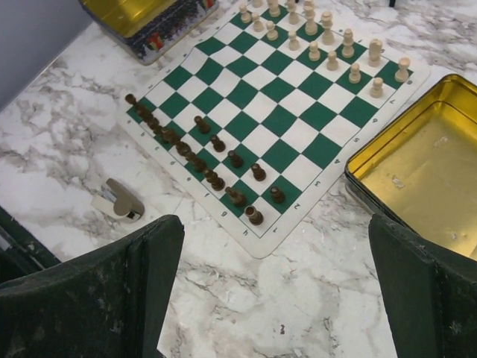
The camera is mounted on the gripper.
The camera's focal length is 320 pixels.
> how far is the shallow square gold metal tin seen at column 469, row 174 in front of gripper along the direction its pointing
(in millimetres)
155 millimetres
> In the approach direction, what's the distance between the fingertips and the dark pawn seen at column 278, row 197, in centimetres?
14.9 centimetres
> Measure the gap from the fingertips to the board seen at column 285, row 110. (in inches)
12.2 inches
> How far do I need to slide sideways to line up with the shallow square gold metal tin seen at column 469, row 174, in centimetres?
right by 21.1 centimetres
